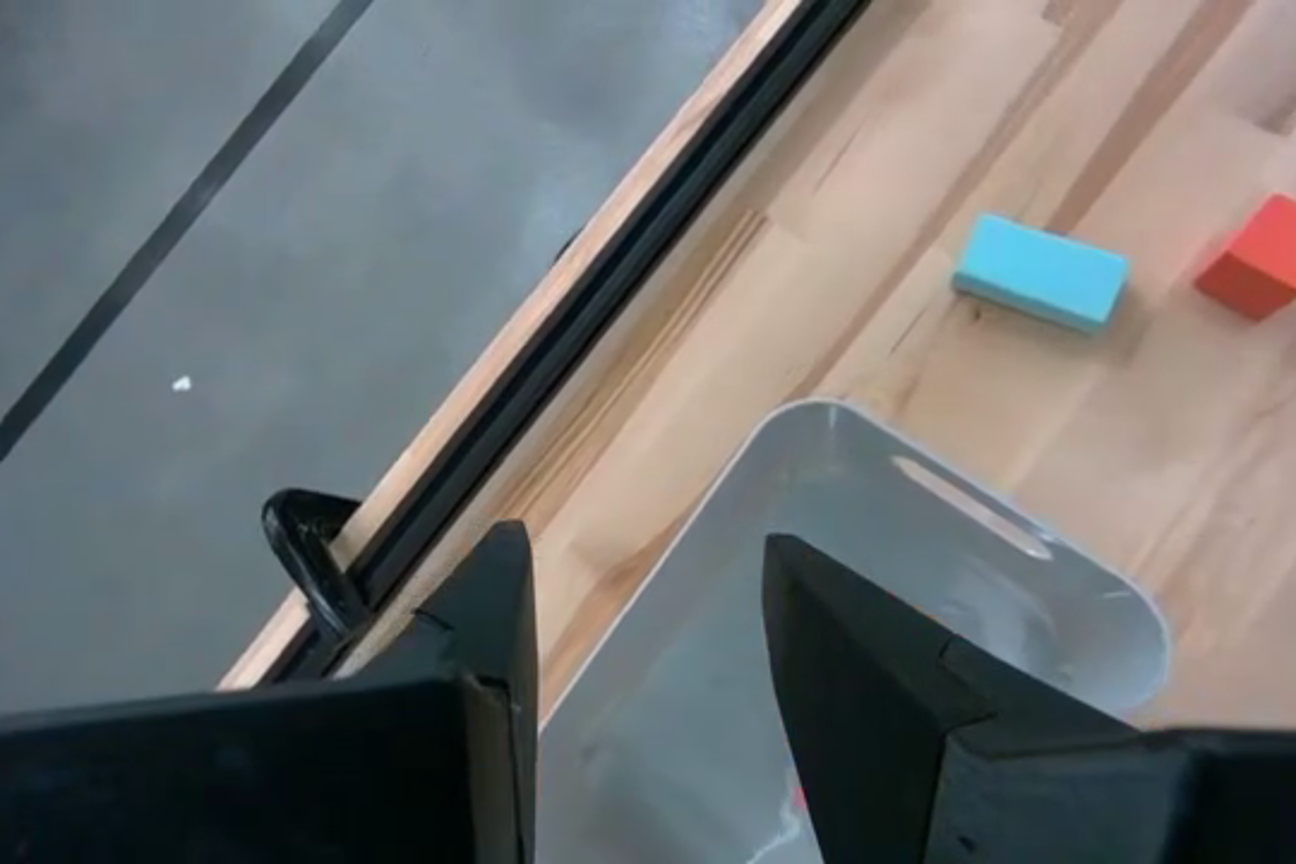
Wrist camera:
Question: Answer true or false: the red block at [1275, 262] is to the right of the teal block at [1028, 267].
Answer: True

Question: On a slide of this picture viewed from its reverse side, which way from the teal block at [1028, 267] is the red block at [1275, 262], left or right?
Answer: Left

